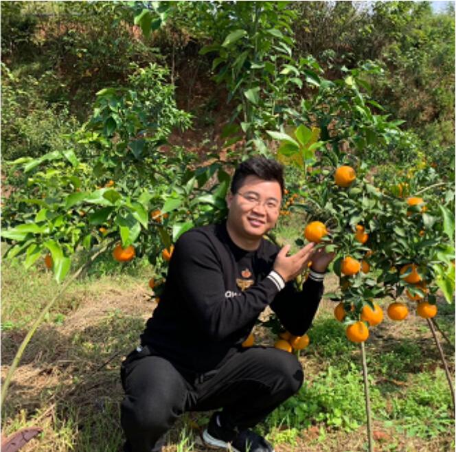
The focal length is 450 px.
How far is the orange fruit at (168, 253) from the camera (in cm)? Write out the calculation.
Opposite edges: (171, 244), (165, 260)
Physical size ≈ 6.3 cm
Size in the image = √((171 - 165)² + (260 - 244)²) = 17 px
Distance = focal length · physical size / size in the image = 450 · 6.3 / 17 = 166.8 cm
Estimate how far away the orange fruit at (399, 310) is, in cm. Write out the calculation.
Opposite edges: (387, 311), (408, 311)
Physical size ≈ 7.0 cm
Size in the image = 408 - 387 = 21 px
Distance = focal length · physical size / size in the image = 450 · 7.0 / 21 = 150.0 cm
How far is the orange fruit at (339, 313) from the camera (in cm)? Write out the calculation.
Opposite edges: (337, 304), (342, 321)
Physical size ≈ 5.6 cm
Size in the image = √((342 - 337)² + (321 - 304)²) = 18 px
Distance = focal length · physical size / size in the image = 450 · 5.6 / 18 = 140.0 cm
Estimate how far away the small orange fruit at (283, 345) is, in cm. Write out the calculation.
Opposite edges: (275, 343), (292, 348)
Physical size ≈ 7.3 cm
Size in the image = √((292 - 275)² + (348 - 343)²) = 18 px
Distance = focal length · physical size / size in the image = 450 · 7.3 / 18 = 182.5 cm
